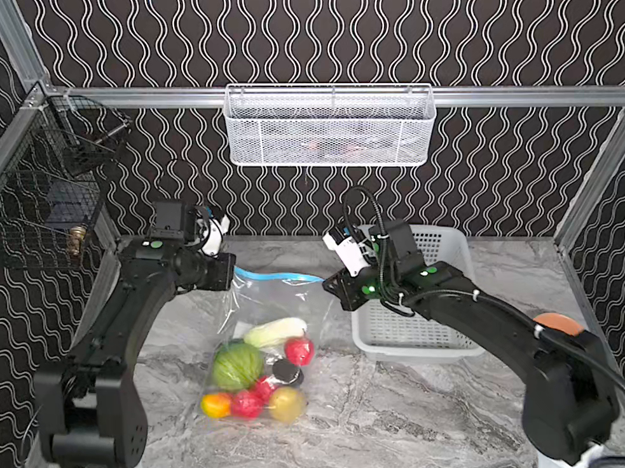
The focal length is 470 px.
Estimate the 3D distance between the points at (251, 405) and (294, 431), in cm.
10.9
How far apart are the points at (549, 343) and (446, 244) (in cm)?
61.8
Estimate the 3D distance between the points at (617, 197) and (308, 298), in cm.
74.6
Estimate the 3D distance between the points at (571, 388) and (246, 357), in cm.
54.8
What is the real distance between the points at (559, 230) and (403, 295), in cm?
77.8
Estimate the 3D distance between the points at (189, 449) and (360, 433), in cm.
32.4
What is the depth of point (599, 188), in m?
1.107
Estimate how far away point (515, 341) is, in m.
0.561
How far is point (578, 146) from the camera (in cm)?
105.4
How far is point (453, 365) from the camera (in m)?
1.001
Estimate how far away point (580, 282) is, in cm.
120.3
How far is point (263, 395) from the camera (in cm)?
87.6
